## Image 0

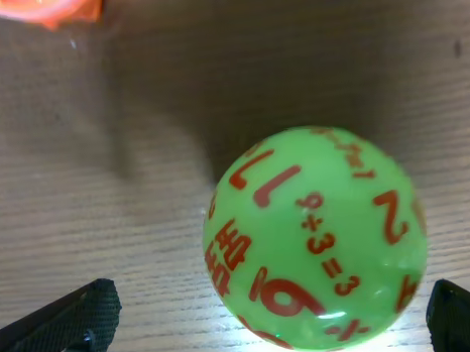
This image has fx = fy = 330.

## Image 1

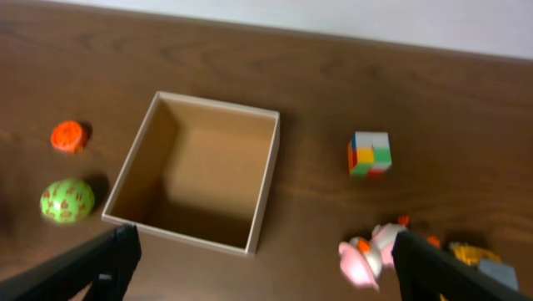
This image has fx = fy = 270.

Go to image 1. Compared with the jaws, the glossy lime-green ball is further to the left in the image.
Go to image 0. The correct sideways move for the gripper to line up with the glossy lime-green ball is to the right.
